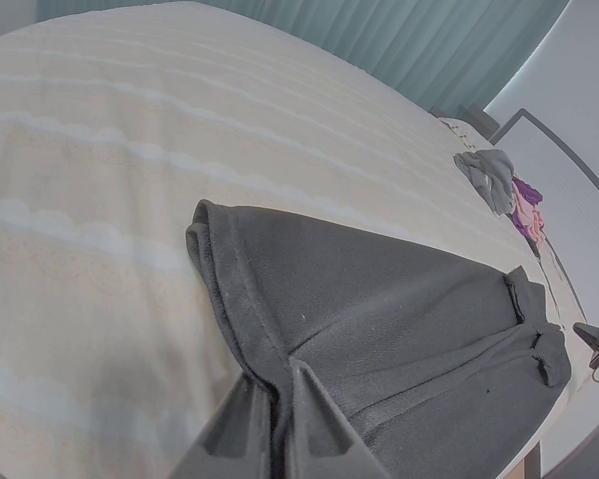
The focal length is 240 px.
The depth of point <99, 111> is 14 centimeters.
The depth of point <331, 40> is 121 centimeters.
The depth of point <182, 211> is 13 centimeters.
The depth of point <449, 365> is 15 centimeters.
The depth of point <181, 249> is 12 centimeters.
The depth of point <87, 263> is 9 centimeters.
